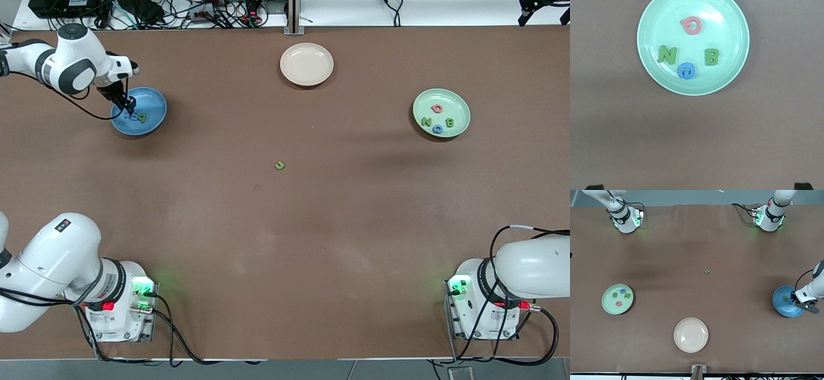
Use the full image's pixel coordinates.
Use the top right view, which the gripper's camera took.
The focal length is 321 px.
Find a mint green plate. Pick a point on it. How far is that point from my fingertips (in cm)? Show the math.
Where the fingertips would meet: pixel (699, 189), depth ≈ 16.4 cm
Mint green plate: pixel (652, 21), depth ≈ 57.3 cm
Ahead = object depth - fingertip depth = 57.3 - 16.4 = 40.9 cm
Right of the fingertips ≈ -11.2 cm
Down from the fingertips ≈ -15.2 cm
Total distance = √(ahead² + right² + down²) = √(40.9² + (-11.2)² + (-15.2)²) = 45.0 cm
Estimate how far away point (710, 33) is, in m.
0.58
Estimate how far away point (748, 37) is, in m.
0.56
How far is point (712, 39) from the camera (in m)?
0.58
